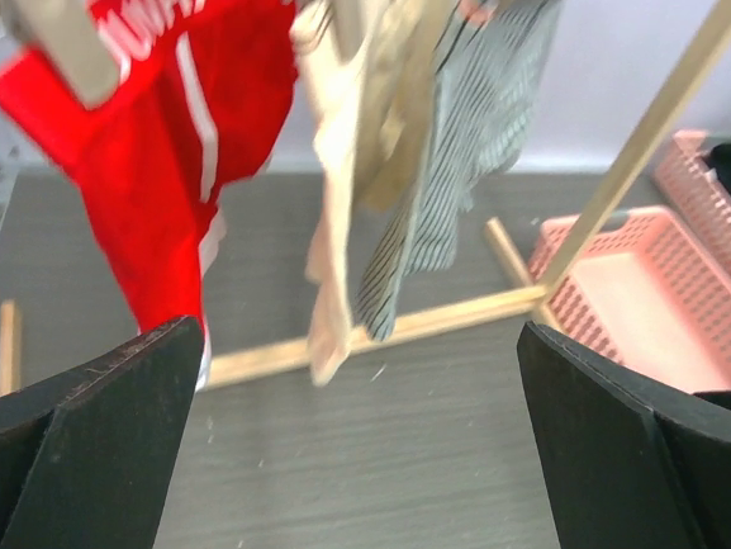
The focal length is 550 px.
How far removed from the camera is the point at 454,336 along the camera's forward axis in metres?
0.665

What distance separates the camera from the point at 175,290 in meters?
0.251

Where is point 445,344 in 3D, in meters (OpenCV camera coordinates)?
(0.095, 0.083, 0.656)

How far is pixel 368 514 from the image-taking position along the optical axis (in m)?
0.526

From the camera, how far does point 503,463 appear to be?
577 mm

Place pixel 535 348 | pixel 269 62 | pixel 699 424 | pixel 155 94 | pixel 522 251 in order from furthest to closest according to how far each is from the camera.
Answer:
pixel 522 251 → pixel 269 62 → pixel 155 94 → pixel 535 348 → pixel 699 424

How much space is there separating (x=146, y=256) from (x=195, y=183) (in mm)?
88

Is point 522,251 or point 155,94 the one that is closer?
point 155,94

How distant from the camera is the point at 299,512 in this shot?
51.6 cm

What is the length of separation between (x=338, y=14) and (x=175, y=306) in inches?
5.75

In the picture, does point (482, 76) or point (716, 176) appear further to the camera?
point (716, 176)

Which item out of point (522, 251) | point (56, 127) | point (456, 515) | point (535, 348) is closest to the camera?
point (535, 348)

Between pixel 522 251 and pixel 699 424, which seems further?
pixel 522 251

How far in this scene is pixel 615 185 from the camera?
20.93 inches

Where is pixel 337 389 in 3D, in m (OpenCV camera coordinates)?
(-0.030, 0.125, 0.598)

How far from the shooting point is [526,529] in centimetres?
53.9

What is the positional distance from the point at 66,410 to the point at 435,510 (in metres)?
0.514

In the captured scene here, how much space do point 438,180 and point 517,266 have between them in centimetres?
43.2

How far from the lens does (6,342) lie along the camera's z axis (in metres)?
0.555

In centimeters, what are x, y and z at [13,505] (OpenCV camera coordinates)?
(-4.5, 3.0, 7.0)

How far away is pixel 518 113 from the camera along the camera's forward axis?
38.8cm

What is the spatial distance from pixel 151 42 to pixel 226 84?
80mm

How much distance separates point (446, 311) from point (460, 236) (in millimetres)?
172
